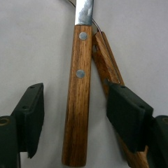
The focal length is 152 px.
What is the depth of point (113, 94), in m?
0.085
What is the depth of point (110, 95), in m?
0.090
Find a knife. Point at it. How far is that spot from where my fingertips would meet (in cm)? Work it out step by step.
Where the fingertips would meet: pixel (76, 94), depth ~ 11.4 cm
Knife: pixel (76, 98), depth ~ 10.2 cm
Ahead = object depth - fingertip depth = 10.2 - 11.4 = -1.2 cm
Right of the fingertips ~ -0.1 cm
Down from the fingertips ~ 0.2 cm
Distance = sqrt(ahead**2 + right**2 + down**2) = sqrt((-1.2)**2 + (-0.1)**2 + 0.2**2) = 1.2 cm
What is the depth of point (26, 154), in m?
0.106
